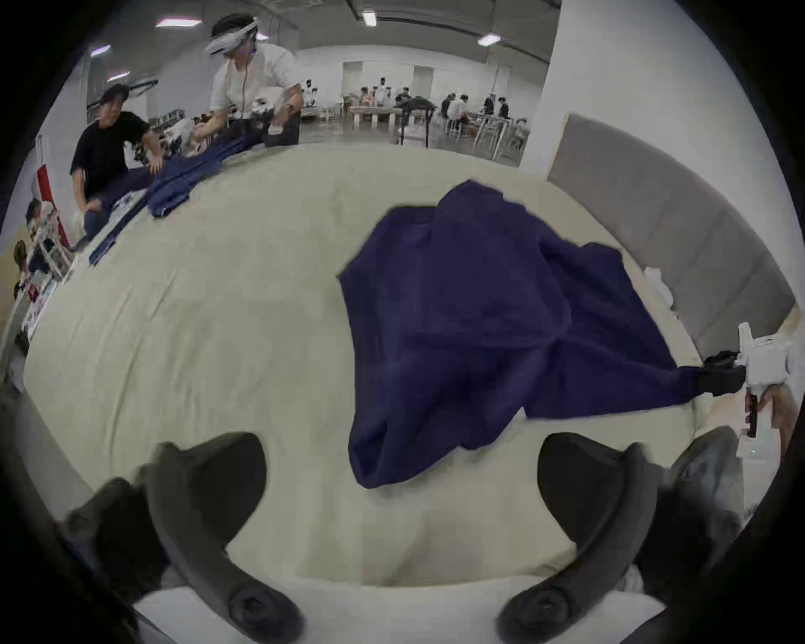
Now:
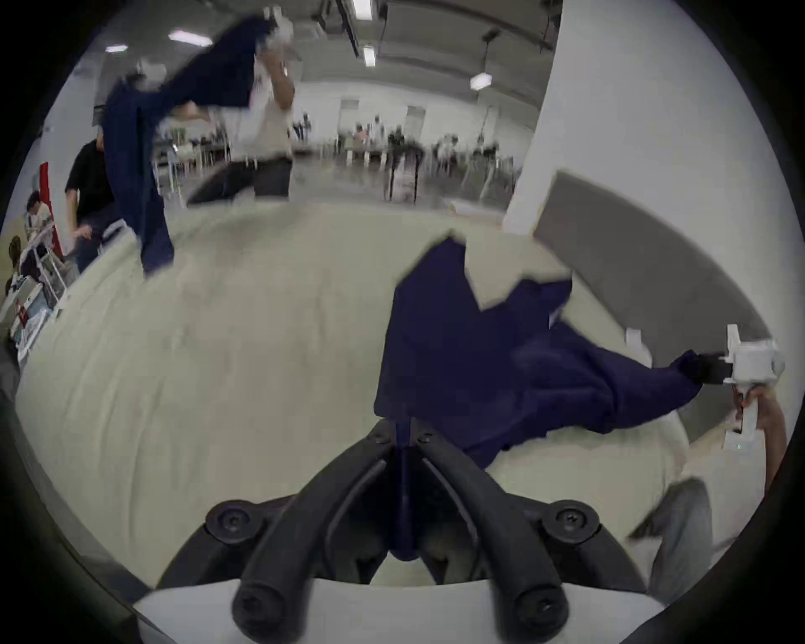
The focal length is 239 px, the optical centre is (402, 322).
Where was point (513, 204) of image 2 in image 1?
[526, 155]
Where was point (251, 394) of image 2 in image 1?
[266, 274]
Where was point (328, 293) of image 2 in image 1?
[347, 199]
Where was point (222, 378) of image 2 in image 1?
[235, 266]
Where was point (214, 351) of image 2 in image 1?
[229, 248]
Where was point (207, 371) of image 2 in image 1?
[220, 264]
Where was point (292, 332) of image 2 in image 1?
[311, 226]
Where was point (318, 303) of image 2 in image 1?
[337, 206]
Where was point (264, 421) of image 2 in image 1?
[278, 295]
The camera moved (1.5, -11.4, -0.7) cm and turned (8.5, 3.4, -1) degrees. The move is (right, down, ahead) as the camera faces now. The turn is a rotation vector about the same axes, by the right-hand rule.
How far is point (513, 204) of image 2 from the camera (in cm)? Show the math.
Same point in image 1: (526, 155)
Lens distortion: too large to triangulate
Estimated depth ≈ 132.0 cm
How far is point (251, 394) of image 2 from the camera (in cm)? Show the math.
Same point in image 1: (266, 274)
Lens distortion: too large to triangulate
Estimated depth ≈ 25.3 cm
